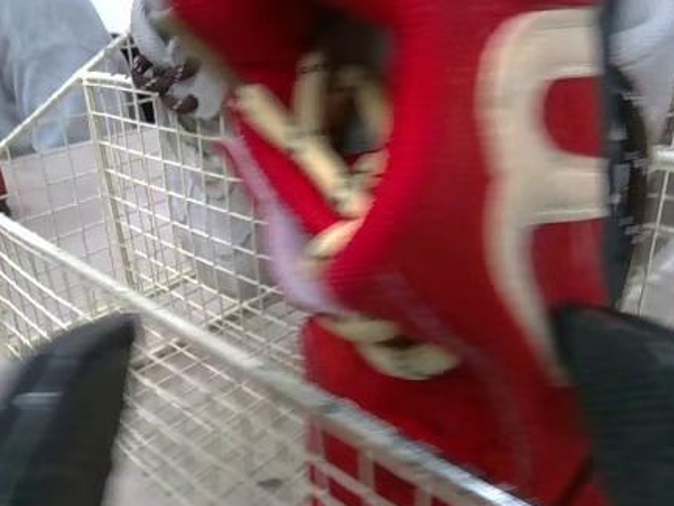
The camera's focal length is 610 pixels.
The camera depth at the red shoe at pixel (x=452, y=151) is 7.6 centimetres.
Seen from the camera, of point (x=214, y=343) and point (x=463, y=338) the further one is point (x=214, y=343).
From the viewpoint of this photo, point (x=368, y=282) is 7.9 centimetres away.
Point (x=108, y=349) has a depth from the camera of 8.7 centimetres.
The red shoe at pixel (x=452, y=151) and point (x=108, y=349) sit about 5.6 centimetres from each other.
